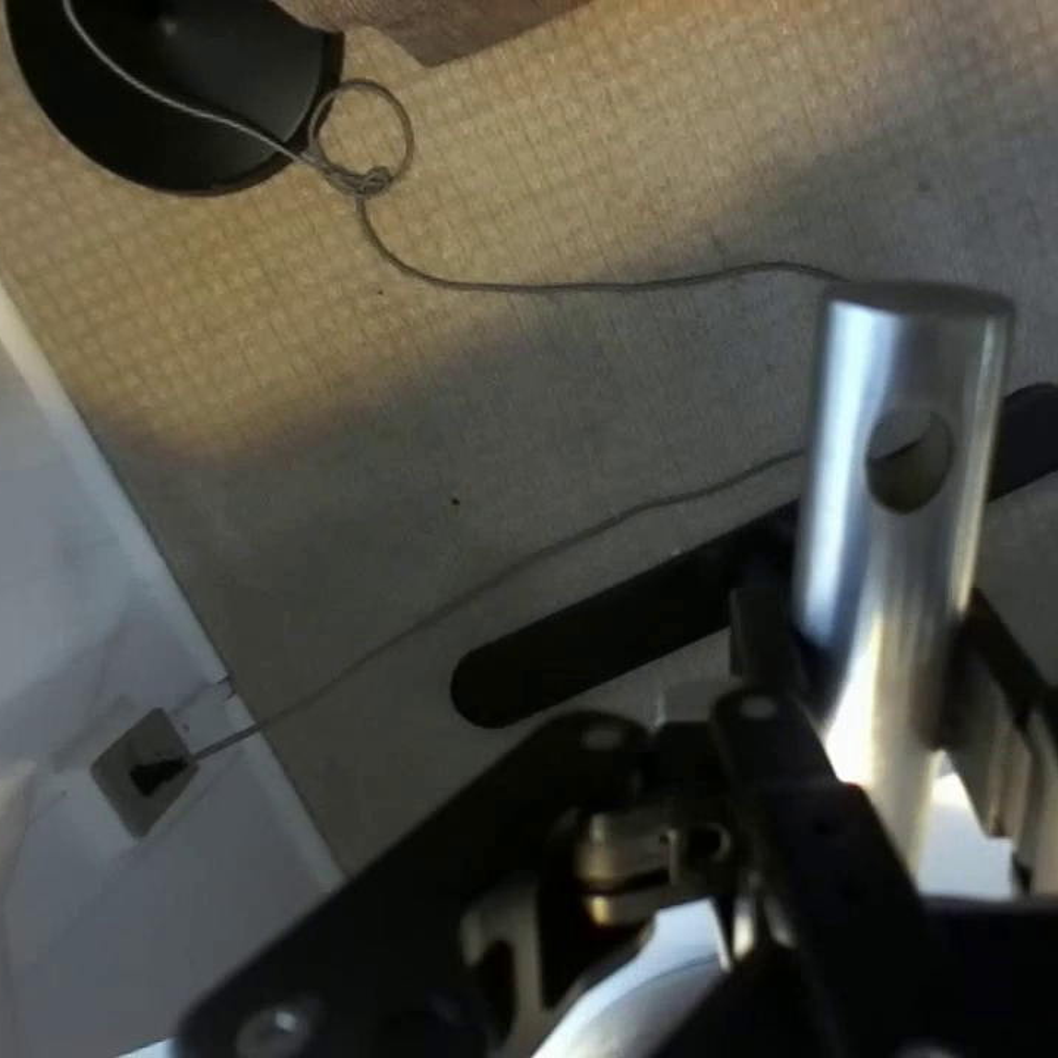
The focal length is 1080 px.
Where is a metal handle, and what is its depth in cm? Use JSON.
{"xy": [917, 335], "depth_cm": 13.0}
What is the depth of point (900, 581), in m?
0.142
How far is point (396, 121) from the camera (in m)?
0.954
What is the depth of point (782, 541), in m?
1.013
